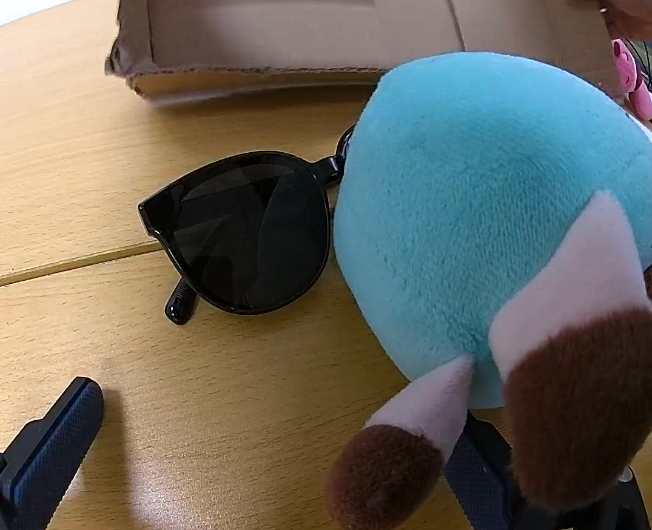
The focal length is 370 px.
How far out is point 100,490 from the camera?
0.079 metres

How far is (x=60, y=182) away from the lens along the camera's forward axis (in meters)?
0.149

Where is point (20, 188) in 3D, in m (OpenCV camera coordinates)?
(-0.158, -0.043, 0.144)

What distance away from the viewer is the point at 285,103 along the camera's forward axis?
0.695 feet

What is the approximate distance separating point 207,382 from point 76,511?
0.060 m

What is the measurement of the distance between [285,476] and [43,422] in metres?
0.068

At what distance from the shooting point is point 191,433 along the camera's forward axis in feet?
0.312

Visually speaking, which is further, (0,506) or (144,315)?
(144,315)

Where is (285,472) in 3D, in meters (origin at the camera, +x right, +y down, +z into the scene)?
(-0.009, 0.059, 0.094)

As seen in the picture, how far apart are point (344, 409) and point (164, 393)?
0.056 metres

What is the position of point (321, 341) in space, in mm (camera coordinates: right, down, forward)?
(-1, 25, 121)

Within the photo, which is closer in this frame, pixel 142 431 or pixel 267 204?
pixel 142 431

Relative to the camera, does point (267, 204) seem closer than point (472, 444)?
No

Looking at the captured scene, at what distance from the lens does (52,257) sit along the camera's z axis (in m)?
0.123

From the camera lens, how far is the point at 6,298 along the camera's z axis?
10.7 cm

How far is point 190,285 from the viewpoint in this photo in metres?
0.115

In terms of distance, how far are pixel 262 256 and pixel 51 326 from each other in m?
0.082

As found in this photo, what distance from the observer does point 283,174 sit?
0.417ft

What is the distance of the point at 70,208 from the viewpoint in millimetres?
140

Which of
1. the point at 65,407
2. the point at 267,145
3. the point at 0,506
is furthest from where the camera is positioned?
the point at 267,145

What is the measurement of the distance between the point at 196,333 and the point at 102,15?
52.2 centimetres

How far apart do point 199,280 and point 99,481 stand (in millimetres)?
73

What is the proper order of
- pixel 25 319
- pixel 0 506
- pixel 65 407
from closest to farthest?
pixel 0 506, pixel 65 407, pixel 25 319
